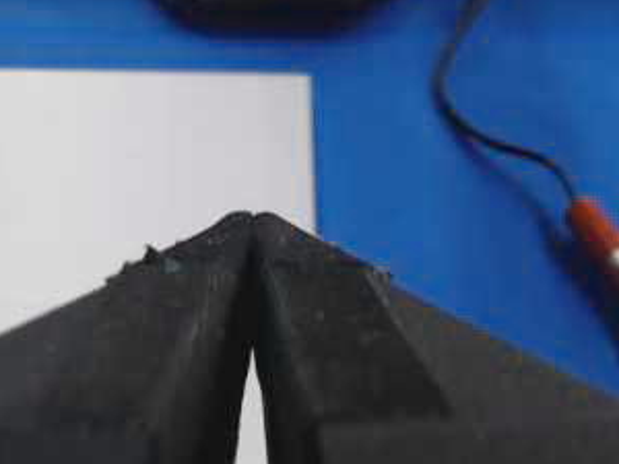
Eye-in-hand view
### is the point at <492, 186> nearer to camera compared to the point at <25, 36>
Yes.

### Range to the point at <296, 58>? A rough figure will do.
About 677 millimeters.

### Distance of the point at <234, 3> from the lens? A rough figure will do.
About 690 millimeters.

